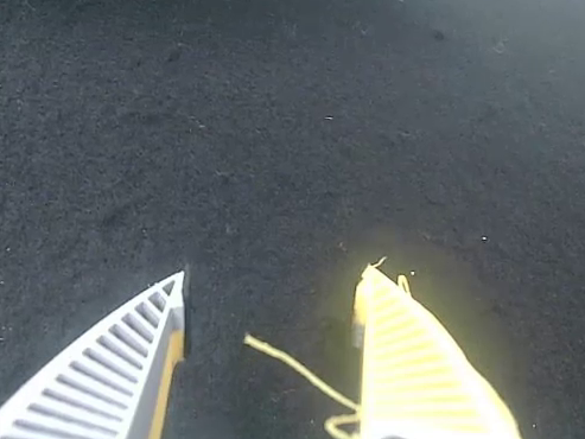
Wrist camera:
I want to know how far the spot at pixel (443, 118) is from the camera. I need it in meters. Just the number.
0.300
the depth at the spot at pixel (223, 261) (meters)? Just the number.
0.216
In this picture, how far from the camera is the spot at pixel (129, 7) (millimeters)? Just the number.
287
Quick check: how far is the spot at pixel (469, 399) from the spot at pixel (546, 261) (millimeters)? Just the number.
189
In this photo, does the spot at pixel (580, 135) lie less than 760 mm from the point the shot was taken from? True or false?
True
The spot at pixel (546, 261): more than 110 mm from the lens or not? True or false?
True
